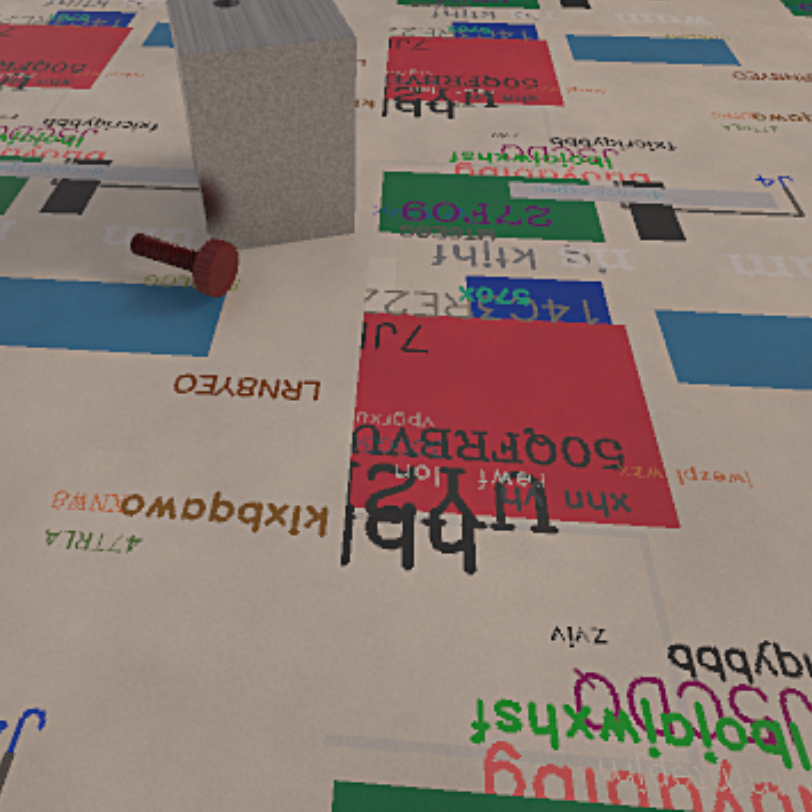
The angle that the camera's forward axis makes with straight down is 41 degrees.
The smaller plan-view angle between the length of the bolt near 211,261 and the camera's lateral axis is 22 degrees.
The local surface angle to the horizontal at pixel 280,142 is 90 degrees.
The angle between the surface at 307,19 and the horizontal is 0 degrees.
